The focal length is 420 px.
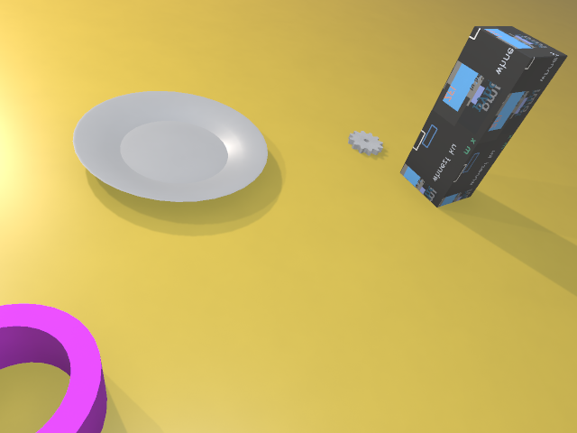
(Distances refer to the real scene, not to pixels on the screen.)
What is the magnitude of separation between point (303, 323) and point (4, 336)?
0.720 ft

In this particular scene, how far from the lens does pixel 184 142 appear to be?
0.508 metres

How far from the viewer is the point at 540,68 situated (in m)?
0.422

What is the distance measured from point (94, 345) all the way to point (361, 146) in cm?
43.2

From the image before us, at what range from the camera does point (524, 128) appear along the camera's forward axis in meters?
0.772

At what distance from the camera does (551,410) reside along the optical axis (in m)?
0.358

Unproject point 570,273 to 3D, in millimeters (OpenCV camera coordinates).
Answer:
(333, 68, 497)

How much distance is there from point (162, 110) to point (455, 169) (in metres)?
0.371

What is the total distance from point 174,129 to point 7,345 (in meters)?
0.319

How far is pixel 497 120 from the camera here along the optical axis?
17.79 inches

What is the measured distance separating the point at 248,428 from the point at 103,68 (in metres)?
0.529

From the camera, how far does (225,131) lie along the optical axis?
53.6cm

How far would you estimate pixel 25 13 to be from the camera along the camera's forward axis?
2.178ft

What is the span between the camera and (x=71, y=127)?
1.597 ft

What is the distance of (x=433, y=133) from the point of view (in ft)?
1.680

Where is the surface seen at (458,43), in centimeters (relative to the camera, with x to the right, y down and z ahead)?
(43.0, -43.8, 106.2)

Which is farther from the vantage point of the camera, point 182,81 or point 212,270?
point 182,81

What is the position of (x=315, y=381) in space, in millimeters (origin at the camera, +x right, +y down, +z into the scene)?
(21, 130, 330)

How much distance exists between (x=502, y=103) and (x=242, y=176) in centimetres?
28.4
